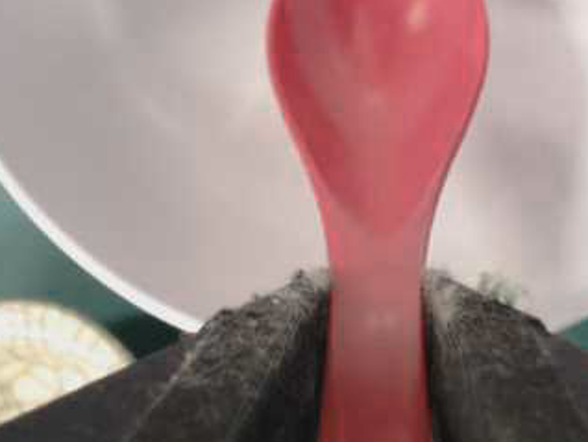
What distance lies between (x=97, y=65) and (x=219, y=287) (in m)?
0.049

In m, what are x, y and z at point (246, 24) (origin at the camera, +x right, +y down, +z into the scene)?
(-0.009, -0.038, 0.236)

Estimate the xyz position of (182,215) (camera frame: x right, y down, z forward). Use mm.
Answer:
(-19, -1, 212)

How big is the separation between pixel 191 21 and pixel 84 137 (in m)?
0.036

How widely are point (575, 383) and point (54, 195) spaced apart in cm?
11.9

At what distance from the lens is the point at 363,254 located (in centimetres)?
16.4

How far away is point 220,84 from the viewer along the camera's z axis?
0.233 metres

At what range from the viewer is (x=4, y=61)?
0.675 feet

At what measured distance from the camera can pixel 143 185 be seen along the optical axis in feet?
0.698

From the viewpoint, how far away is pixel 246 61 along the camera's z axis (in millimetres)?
234

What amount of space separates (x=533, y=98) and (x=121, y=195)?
78mm

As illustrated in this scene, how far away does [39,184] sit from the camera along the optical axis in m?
0.200

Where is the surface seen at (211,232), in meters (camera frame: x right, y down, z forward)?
(-0.014, 0.002, 0.211)

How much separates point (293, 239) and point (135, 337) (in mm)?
64

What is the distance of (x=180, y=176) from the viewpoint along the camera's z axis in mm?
218

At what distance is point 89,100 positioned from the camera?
0.216 m

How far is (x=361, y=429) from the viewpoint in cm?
15.2

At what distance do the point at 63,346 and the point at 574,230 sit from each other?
0.340ft
